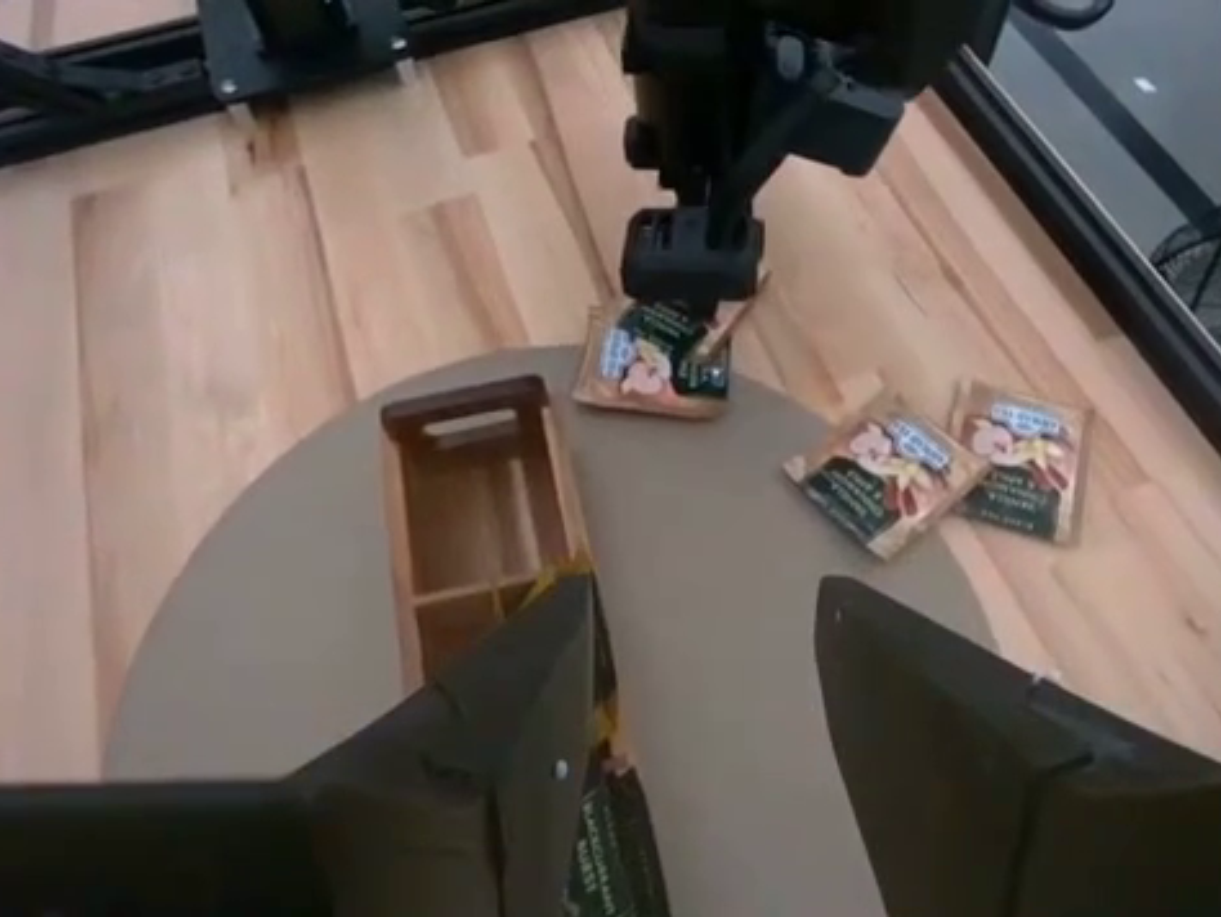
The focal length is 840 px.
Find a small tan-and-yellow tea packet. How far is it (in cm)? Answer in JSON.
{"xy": [645, 374], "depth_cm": 41.9}
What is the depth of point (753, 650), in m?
0.36
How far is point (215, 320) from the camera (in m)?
0.45
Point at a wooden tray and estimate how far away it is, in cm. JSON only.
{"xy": [482, 516], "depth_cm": 38.2}
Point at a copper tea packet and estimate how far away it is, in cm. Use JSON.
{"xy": [889, 475], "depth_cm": 39.0}
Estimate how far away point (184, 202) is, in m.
0.49
